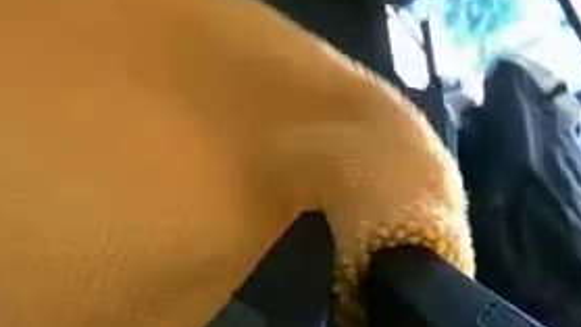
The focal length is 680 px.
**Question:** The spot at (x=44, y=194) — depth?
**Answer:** 127 mm

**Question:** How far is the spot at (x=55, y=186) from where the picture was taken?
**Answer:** 127 mm

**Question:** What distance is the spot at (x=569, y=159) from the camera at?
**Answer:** 1275 mm

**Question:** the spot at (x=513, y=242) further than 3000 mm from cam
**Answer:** nope

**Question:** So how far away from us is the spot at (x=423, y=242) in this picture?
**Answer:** 93 mm

